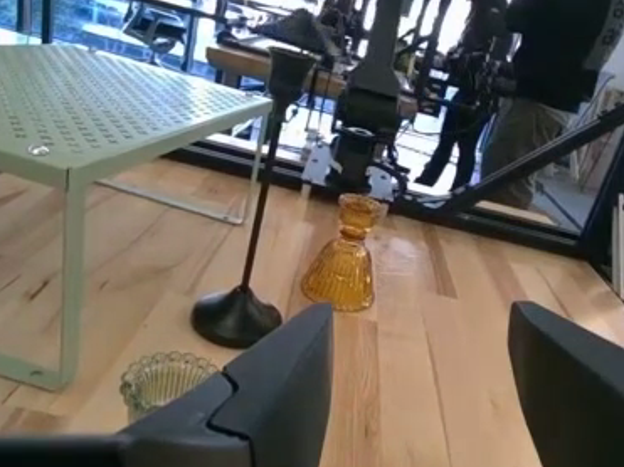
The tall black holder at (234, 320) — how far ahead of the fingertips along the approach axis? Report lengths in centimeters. 27.8 cm
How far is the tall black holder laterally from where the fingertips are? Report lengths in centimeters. left: 12.0 cm
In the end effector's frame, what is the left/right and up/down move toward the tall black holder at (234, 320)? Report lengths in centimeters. left: 12.0 cm; down: 15.0 cm
